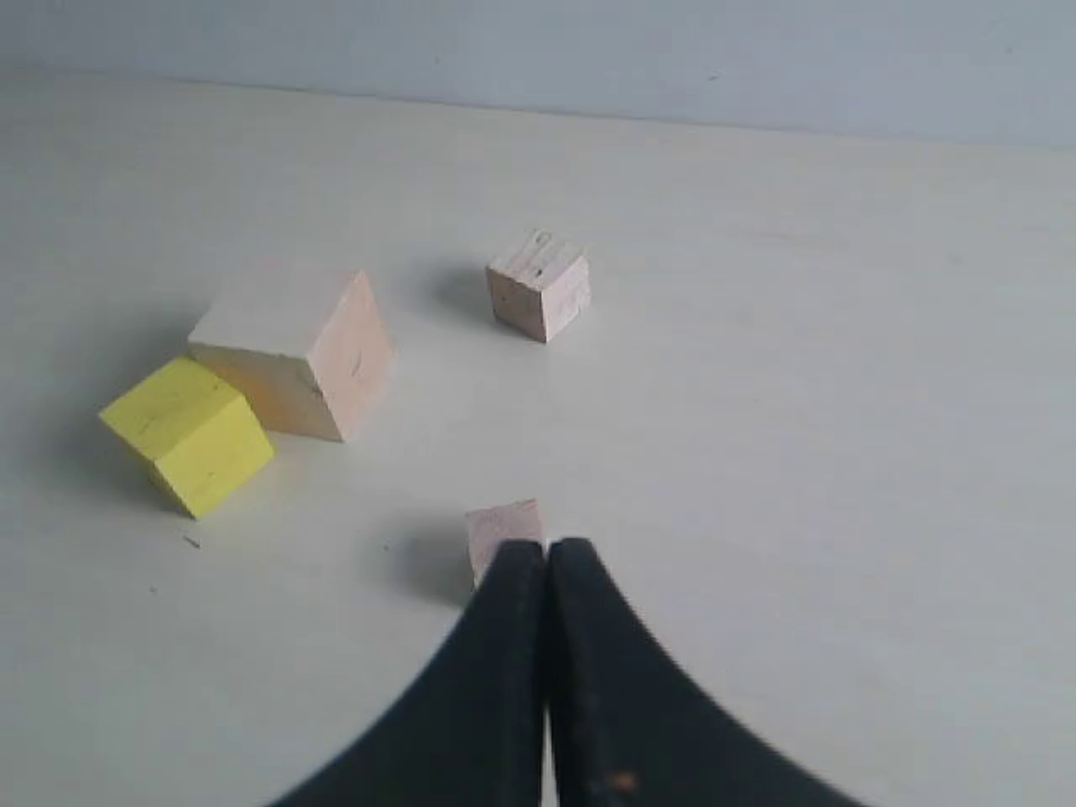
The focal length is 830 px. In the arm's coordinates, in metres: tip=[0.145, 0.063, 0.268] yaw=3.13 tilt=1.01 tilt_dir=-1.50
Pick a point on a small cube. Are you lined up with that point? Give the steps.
Small cube: at (540, 281)
Spot straight below the gripper: below the picture
Offset right in the picture ≈ -0.025 m
Offset up in the picture ≈ 0.323 m
Picture right, in the arm's axes = (cos(yaw), sin(yaw)) = (cos(3.13), sin(3.13)) = (-1.000, 0.012)
Picture up, in the arm's axes = (-sin(yaw), cos(yaw)) = (-0.012, -1.000)
Move = offset right × picture right + offset up × picture up = -0.025 × (-1.000, 0.012) + 0.323 × (-0.012, -1.000) = (0.021, -0.323) m
Goal = tip + move = (0.145, 0.063) + (0.021, -0.323) = (0.166, -0.260) m
Length of the move = √(0.021² + (-0.323)²) = 0.324 m
Lined up (within 0.02 m)? 0.324 ≥ 0.02, so no
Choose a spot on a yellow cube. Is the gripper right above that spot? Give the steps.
Yellow cube: at (185, 421)
Spot straight below the gripper: below the picture
Offset right in the picture ≈ -0.222 m
Offset up in the picture ≈ 0.212 m
Picture right, in the arm's axes = (cos(yaw), sin(yaw)) = (cos(3.13), sin(3.13)) = (-1.000, 0.012)
Picture up, in the arm's axes = (-sin(yaw), cos(yaw)) = (-0.012, -1.000)
Move = offset right × picture right + offset up × picture up = -0.222 × (-1.000, 0.012) + 0.212 × (-0.012, -1.000) = (0.219, -0.215) m
Goal = tip + move = (0.145, 0.063) + (0.219, -0.215) = (0.364, -0.152) m
Length of the move = √(0.219² + (-0.215)²) = 0.307 m
Lined up (within 0.02 m)? 0.307 ≥ 0.02, so no
